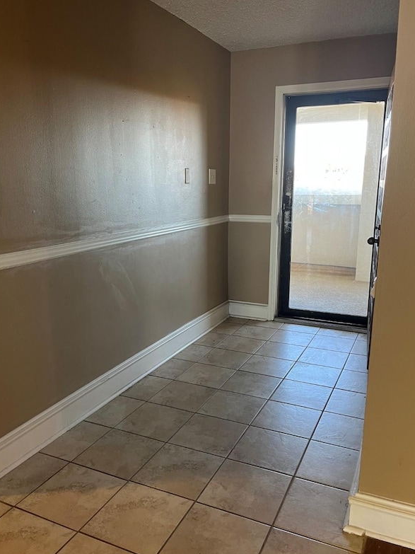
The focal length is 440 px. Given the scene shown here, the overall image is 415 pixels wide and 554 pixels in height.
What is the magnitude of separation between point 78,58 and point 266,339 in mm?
2356

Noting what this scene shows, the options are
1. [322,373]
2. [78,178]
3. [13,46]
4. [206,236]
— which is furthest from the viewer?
[206,236]

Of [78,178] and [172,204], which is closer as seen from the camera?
[78,178]

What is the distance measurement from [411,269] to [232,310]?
9.42 feet

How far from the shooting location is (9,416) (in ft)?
6.37

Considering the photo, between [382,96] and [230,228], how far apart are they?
1.60 m

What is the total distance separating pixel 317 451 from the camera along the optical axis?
207 cm

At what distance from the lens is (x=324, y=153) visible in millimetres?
3751

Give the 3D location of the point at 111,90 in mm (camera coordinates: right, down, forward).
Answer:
(-515, -994, 2397)

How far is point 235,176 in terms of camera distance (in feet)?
13.0

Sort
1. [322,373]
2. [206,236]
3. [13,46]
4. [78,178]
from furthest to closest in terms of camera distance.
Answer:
[206,236], [322,373], [78,178], [13,46]

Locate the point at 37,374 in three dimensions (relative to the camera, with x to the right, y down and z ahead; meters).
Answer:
(-0.80, 0.46, 2.07)

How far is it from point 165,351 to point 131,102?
1.63 meters

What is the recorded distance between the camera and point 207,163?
3.56 metres

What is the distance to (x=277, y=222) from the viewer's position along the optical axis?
390 cm

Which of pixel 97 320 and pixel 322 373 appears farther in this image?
pixel 322 373

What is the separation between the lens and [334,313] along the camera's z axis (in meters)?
3.94

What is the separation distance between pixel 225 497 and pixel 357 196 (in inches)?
109

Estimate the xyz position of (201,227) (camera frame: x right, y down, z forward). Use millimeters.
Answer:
(-45, -394, 3552)

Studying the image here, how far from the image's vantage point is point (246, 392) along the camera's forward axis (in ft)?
8.71

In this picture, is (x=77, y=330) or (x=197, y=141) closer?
(x=77, y=330)

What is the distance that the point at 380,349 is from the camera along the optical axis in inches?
58.1

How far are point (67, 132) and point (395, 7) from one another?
2.17 metres
